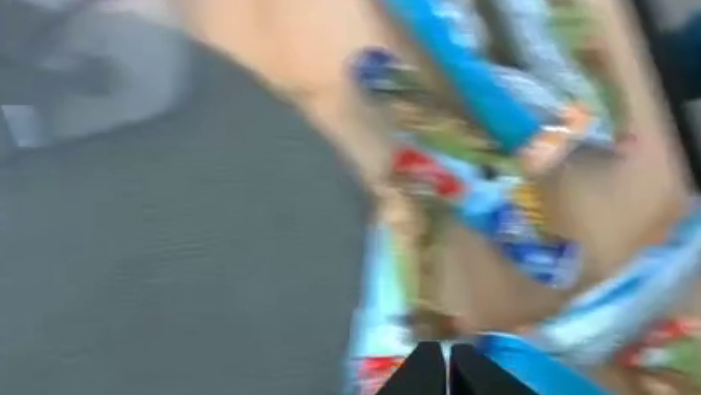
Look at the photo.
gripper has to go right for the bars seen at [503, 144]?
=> yes
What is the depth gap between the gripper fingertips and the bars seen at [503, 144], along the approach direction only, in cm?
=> 16.3 cm
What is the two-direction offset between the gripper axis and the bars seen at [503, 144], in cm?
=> right 3.8 cm, up 2.2 cm
